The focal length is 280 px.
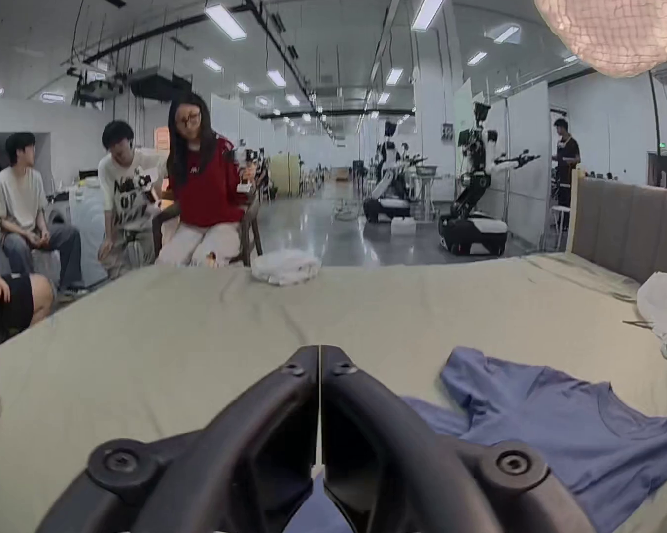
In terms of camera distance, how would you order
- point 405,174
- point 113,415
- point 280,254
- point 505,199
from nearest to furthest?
point 113,415 < point 280,254 < point 505,199 < point 405,174

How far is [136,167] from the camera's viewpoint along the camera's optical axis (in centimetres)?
143.9

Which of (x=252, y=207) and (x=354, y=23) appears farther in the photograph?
(x=354, y=23)

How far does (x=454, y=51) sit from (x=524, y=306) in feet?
21.593

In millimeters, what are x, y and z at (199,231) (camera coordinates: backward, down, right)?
(-1305, -163, -677)

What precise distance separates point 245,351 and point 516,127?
361.5 centimetres

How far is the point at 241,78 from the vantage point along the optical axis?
20.940 ft

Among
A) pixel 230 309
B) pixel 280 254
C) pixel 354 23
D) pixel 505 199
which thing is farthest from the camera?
pixel 354 23

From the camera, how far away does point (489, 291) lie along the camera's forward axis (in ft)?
2.573

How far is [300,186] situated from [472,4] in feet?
21.451

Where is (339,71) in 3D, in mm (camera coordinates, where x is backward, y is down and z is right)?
(-6632, -5523, 254)

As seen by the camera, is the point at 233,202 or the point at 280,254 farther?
the point at 233,202

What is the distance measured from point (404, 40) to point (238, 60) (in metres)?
4.458

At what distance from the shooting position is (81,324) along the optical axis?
22.30 inches

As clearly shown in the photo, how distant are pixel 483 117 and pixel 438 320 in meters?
2.620

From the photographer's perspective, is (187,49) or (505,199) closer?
(505,199)

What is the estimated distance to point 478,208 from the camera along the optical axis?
4064 millimetres

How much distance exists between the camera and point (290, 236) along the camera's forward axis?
3.719 m

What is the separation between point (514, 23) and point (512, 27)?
0.441ft

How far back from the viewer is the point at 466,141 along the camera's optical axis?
2460 millimetres

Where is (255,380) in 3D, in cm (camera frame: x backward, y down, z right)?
(-47.8, 21.2, -13.9)

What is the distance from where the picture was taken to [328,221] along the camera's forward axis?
14.780ft

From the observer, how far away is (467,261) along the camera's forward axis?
8.022 feet
